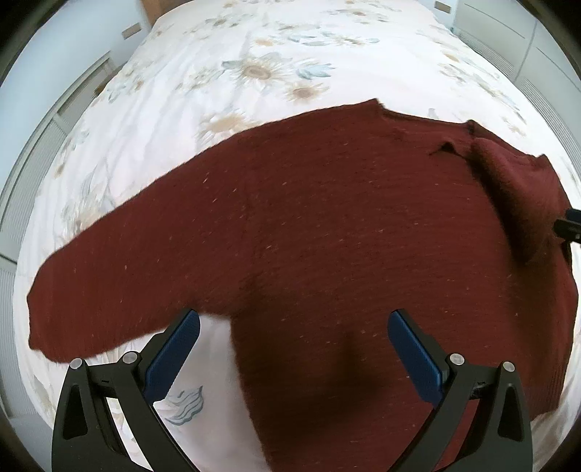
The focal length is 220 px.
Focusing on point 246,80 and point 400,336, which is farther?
point 246,80

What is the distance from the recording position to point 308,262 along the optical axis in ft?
0.622

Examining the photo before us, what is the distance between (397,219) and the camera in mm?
199

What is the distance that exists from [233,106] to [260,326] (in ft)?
1.014

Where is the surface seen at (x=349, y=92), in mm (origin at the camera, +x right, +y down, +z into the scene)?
(94, -245, 287)

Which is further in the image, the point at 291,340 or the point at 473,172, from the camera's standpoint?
the point at 473,172

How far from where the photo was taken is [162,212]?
212 mm

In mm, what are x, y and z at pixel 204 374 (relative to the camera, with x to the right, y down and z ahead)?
(-77, 116, 166)

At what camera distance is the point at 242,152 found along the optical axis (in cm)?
22.9

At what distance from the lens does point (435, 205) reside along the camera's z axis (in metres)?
0.203

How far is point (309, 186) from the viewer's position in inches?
8.37

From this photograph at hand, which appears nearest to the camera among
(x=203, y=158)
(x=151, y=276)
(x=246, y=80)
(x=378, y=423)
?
(x=378, y=423)

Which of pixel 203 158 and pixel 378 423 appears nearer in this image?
pixel 378 423

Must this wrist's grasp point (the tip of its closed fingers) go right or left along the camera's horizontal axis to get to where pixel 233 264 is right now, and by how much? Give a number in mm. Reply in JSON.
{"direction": "left", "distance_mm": 50}

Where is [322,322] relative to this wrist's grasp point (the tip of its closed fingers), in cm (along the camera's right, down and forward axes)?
(2.6, 2.8, 4.2)

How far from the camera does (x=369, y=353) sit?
0.528 ft

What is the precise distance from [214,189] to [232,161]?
38mm

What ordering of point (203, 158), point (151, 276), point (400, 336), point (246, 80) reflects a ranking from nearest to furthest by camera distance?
point (400, 336) → point (151, 276) → point (203, 158) → point (246, 80)

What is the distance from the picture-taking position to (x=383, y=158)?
222mm

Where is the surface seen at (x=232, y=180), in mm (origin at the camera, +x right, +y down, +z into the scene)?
(-60, -66, 219)

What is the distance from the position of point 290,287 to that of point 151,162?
0.263m

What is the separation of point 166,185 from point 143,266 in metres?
0.097

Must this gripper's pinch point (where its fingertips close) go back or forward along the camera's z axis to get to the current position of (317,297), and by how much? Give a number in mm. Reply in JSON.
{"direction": "forward", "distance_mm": 49}

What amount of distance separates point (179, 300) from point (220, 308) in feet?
0.135

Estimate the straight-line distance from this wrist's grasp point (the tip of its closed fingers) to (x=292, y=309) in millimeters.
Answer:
51

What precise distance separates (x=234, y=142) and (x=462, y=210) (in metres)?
0.276

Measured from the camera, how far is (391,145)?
0.229 metres
